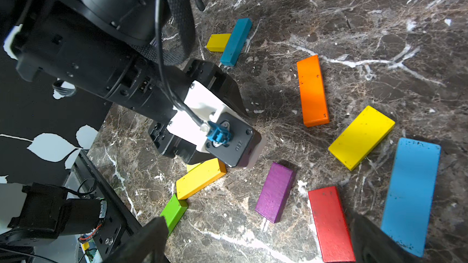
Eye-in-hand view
Measured at the fingertips, my distance to the pale yellow block near 371,126 is 15.5 cm.
The sideways correction needed to align the end effector with the purple block near 275,190 is 2.2 cm right.
The red block near 326,203 lies to the gripper's right.
The left/right displacement of the orange block near 315,112 relative to the tool tip is 7.0 cm right.
